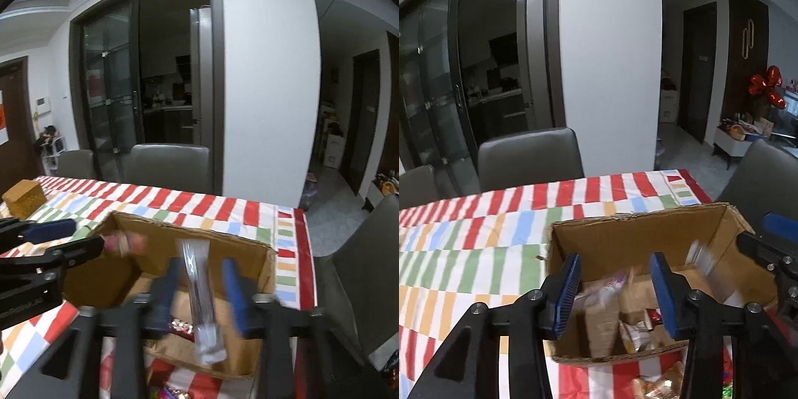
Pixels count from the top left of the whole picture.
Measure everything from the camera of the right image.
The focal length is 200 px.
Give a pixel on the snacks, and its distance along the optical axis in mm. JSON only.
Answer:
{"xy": [637, 336], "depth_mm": 227}

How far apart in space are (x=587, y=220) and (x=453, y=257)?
37.4 cm

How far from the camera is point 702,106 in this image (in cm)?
233.8

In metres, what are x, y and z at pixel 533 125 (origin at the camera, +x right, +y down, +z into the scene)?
(-0.513, -0.576, 1.439)

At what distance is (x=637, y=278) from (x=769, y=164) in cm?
61.1

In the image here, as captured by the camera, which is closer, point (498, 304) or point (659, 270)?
point (659, 270)

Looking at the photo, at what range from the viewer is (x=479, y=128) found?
9.164ft

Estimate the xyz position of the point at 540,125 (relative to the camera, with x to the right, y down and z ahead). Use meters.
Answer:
(-0.435, -0.548, 1.383)

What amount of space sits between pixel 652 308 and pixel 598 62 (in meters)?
1.195

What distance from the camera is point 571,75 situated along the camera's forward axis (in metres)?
1.010

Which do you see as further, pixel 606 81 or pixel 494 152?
pixel 606 81

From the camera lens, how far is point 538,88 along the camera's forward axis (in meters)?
1.180

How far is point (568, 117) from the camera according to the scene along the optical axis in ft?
3.859

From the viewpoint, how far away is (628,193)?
508mm

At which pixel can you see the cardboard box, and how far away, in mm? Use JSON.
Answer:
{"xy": [637, 231], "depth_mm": 239}

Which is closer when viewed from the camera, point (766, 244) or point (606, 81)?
point (766, 244)

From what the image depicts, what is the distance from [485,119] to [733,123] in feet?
11.822

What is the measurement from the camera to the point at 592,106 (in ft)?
3.765

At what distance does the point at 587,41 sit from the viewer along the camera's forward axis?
88.2cm
